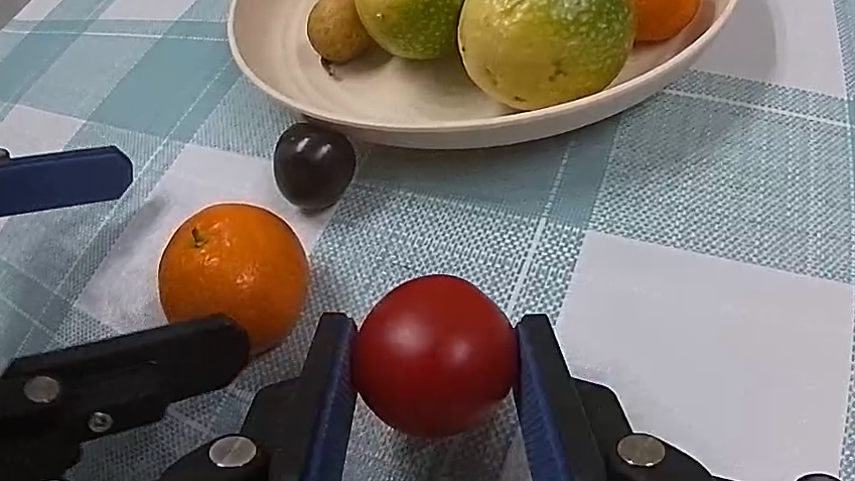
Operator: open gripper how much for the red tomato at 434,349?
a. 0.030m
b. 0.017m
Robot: a. 0.030m
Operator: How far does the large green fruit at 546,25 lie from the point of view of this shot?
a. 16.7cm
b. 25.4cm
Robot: a. 16.7cm
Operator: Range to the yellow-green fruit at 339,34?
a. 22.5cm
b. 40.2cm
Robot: a. 22.5cm
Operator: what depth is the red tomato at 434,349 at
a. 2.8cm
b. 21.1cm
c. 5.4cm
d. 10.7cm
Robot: d. 10.7cm
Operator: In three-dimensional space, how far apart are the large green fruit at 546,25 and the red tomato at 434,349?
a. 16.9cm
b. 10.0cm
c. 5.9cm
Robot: b. 10.0cm
